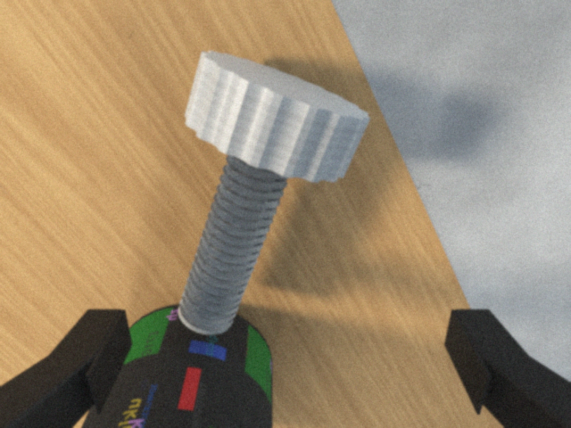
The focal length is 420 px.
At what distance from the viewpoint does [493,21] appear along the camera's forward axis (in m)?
0.13

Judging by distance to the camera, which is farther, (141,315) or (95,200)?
(141,315)

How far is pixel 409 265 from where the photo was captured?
0.17 meters

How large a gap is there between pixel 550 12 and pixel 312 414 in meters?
0.19

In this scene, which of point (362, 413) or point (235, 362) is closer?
point (235, 362)

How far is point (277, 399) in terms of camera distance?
198 mm

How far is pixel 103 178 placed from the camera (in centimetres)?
14.8

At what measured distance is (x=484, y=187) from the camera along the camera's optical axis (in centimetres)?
15.4

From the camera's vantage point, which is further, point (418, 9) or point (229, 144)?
point (418, 9)

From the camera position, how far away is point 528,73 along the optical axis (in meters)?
0.14

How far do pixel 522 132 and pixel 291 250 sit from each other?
93 mm

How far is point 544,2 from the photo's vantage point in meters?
0.13

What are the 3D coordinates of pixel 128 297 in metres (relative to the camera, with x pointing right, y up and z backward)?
(-0.064, -0.034, -0.171)

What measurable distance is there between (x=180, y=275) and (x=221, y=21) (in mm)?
95

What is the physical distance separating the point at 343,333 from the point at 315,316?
1.6cm

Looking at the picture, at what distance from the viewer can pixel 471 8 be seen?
0.13m

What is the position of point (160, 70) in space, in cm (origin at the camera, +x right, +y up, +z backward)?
(-4.0, 4.6, -13.3)
